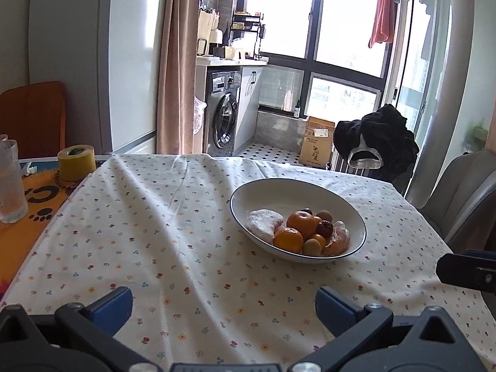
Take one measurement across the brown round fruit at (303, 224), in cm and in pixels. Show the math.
Physical span: about 4.2 cm
Edge pixels: (291, 214), (314, 233)
Apparent span = sqrt((314 - 291)^2 + (233 - 214)^2) = 30 px
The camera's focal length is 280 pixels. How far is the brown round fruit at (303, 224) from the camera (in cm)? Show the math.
Distance = focal length * physical span / apparent span = 280 * 4.2 / 30 = 39.2 cm
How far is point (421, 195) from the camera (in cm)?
120.6
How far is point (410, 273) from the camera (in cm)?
35.8
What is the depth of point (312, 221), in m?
0.375
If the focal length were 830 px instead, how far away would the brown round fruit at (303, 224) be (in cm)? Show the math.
Distance = focal length * physical span / apparent span = 830 * 4.2 / 30 = 116.2 cm
